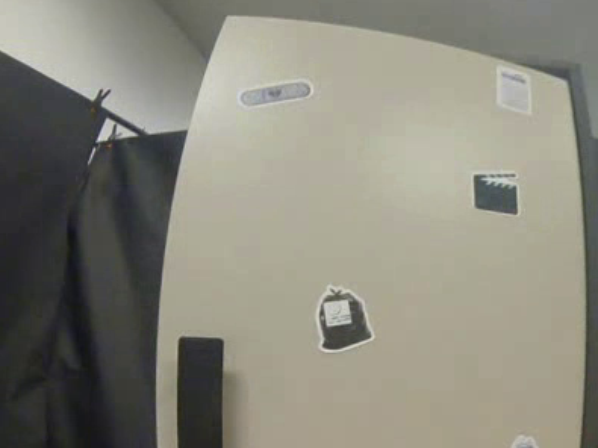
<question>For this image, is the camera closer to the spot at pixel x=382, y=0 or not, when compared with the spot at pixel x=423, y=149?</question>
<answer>no</answer>
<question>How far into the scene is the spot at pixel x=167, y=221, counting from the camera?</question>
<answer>1.3m</answer>
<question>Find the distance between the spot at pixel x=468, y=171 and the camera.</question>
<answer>0.3m</answer>
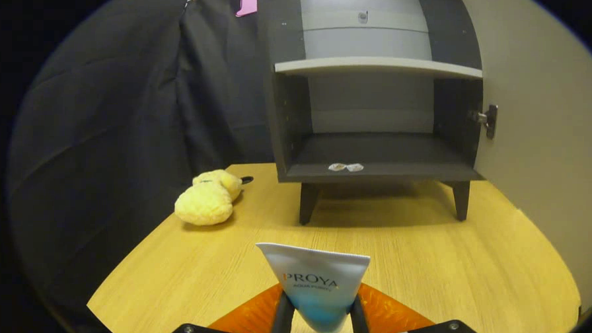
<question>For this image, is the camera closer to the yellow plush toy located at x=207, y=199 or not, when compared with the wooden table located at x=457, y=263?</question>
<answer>no</answer>
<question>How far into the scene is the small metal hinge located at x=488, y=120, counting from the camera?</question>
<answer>0.2m</answer>
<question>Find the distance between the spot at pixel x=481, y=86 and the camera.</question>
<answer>0.2m</answer>
